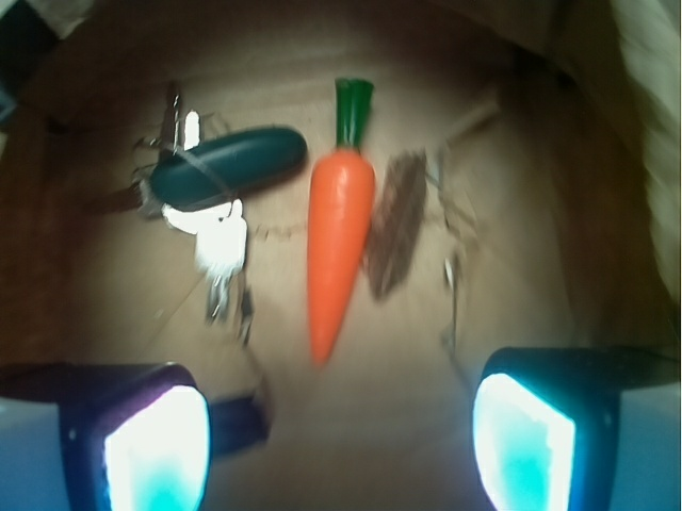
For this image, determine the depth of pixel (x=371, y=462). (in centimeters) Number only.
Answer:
16.8
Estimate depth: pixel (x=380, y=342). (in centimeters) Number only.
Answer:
17.2
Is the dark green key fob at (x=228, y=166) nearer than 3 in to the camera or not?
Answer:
no
